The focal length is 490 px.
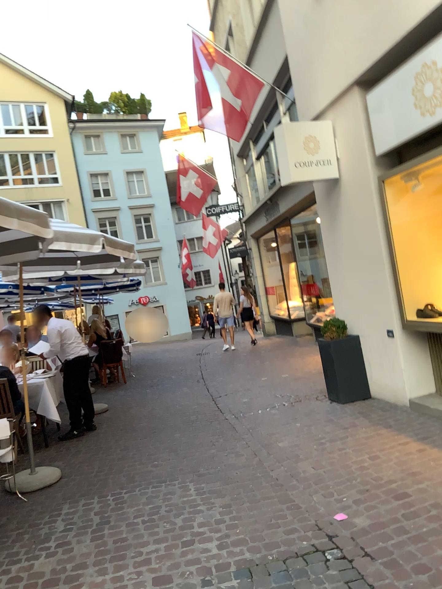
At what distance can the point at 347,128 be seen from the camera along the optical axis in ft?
16.4

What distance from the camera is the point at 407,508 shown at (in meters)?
2.86

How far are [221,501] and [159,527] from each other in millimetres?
467

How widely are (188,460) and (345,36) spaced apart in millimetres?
4220

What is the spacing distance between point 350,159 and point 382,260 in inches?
44.7

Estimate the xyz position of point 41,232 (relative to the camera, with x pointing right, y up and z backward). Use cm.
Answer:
(-91, 28, -250)

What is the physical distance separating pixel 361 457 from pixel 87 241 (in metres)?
2.65

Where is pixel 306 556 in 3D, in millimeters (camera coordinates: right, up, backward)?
(448, -1395, -2555)

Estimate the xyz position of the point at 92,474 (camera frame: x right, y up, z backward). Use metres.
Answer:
(-1.11, -1.62, -4.28)

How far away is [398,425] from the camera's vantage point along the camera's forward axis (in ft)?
14.0

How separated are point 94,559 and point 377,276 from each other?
3.38m

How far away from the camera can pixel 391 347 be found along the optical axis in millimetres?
4699

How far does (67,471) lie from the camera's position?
4438 millimetres

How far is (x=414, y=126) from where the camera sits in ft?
12.8

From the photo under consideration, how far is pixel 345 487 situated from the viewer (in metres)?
3.27

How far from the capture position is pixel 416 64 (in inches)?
150

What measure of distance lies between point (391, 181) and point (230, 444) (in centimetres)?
287

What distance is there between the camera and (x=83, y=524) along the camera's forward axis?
3.29m
